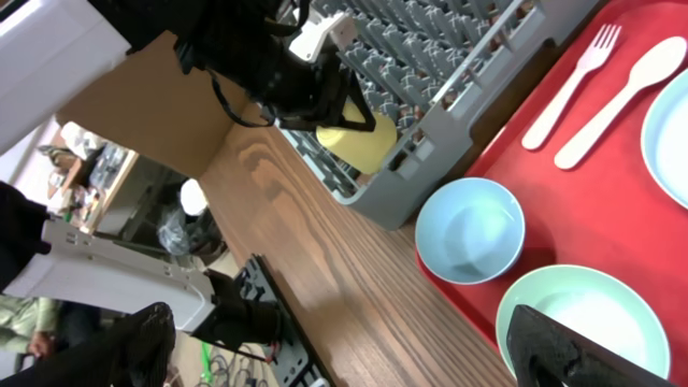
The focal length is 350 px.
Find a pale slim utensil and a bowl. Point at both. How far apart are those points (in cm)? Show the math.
Pale slim utensil: at (593, 58), depth ≈ 39.0 cm
Bowl: at (471, 221), depth ≈ 41.9 cm
Difference across the image ≈ 22.7 cm
Depth difference = 41.9 − 39.0 = 2.9 cm
Distance = √(difference across the image² + depth difference²) = √(22.7² + 2.9²) = 22.9 cm
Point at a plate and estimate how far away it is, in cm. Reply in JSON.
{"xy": [576, 295], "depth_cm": 32.5}
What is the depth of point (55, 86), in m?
0.247
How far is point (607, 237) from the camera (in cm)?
33.2
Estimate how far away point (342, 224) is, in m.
0.557
